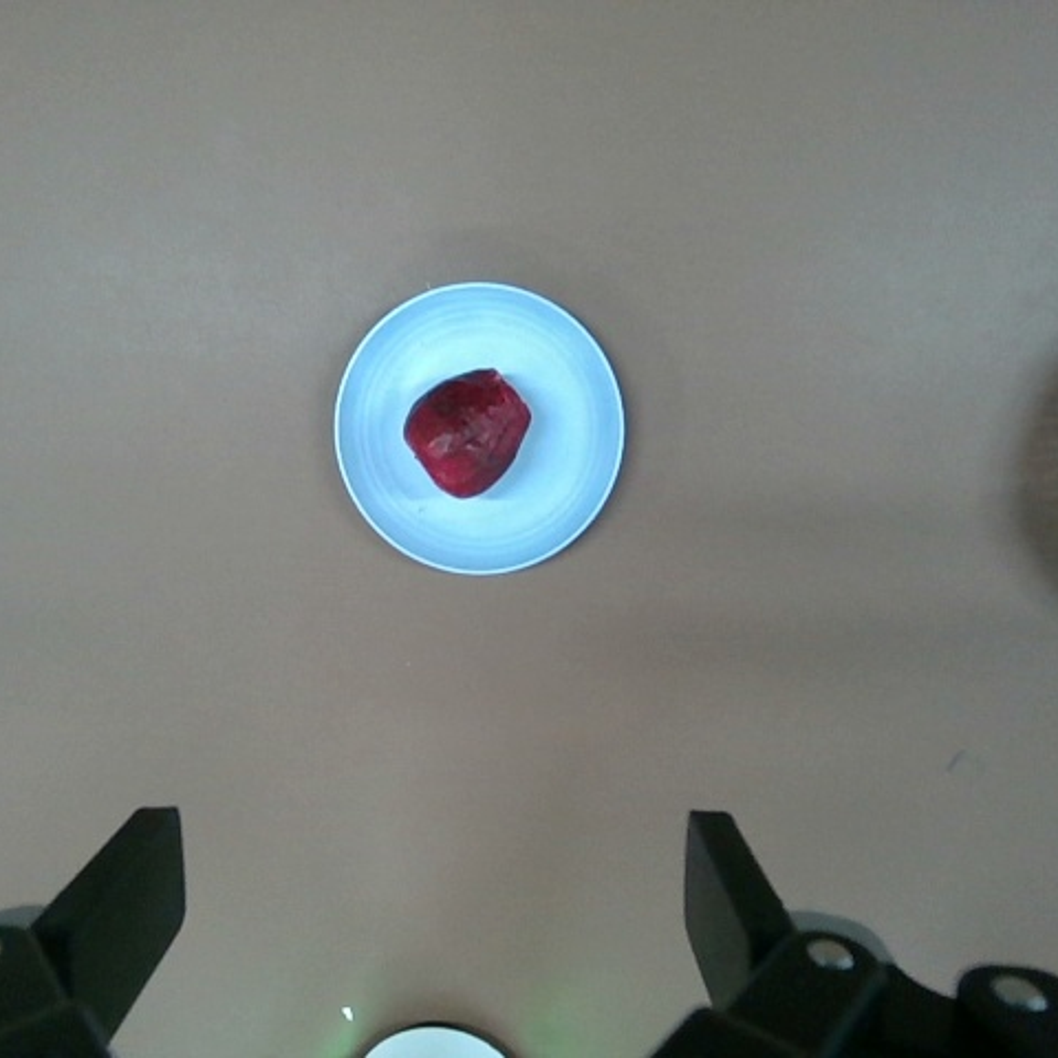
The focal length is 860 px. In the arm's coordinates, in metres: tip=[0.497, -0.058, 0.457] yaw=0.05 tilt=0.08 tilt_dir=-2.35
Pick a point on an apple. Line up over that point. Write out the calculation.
Apple: pixel (466, 430)
Spot straight below the gripper: (510, 536)
Offset right in the picture ≈ -0.024 m
Offset up in the picture ≈ 0.076 m
Picture right, in the arm's axes = (cos(yaw), sin(yaw)) = (cos(0.05), sin(0.05)) = (0.999, 0.050)
Picture up, in the arm's axes = (-sin(yaw), cos(yaw)) = (-0.050, 0.999)
Move = offset right · picture right + offset up · picture up = -0.024 · (0.999, 0.050) + 0.076 · (-0.050, 0.999) = (-0.028, 0.075) m
New position = tip + move = (0.497, -0.058) + (-0.028, 0.075) = (0.469, 0.017) m
Length of the move = √((-0.028)² + 0.075²) = 0.080 m
Lined up before the move (within 0.02 m)? 0.080 ≥ 0.02, so no
